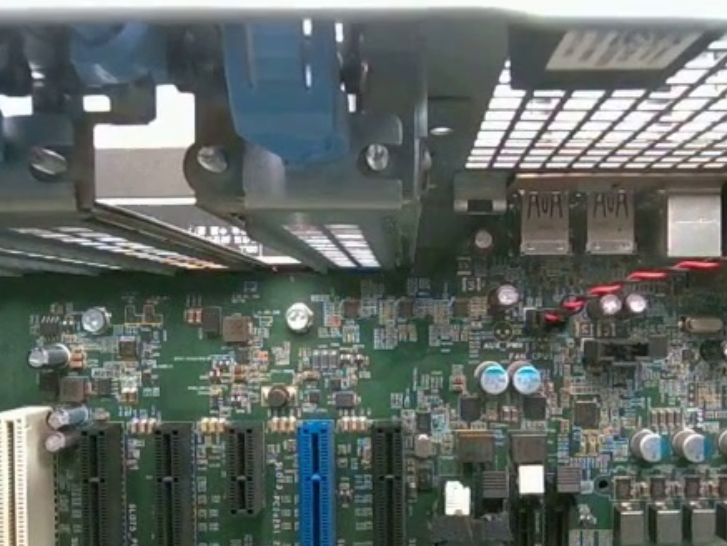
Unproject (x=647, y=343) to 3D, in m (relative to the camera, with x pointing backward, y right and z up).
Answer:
(-0.173, 0.078, -0.019)

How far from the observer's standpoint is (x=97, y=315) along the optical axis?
0.640 ft

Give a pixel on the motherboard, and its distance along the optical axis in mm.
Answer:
(227, 383), 193 mm

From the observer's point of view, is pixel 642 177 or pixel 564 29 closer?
pixel 564 29

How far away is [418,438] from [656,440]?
68 mm

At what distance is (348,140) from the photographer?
79mm

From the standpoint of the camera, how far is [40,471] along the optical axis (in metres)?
0.187

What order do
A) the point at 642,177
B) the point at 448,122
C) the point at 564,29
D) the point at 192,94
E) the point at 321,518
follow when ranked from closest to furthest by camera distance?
the point at 564,29
the point at 192,94
the point at 448,122
the point at 642,177
the point at 321,518

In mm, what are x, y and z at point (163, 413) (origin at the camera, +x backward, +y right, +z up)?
(-194, -58, -41)

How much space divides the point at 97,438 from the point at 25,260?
5.7 cm

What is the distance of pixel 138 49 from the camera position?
0.077 metres

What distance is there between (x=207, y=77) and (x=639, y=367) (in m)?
0.153

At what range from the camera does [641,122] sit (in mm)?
117

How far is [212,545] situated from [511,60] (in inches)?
6.79

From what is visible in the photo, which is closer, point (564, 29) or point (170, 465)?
point (564, 29)

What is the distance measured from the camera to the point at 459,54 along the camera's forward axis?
0.086m

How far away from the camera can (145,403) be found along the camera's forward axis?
194mm

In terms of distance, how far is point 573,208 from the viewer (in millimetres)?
180
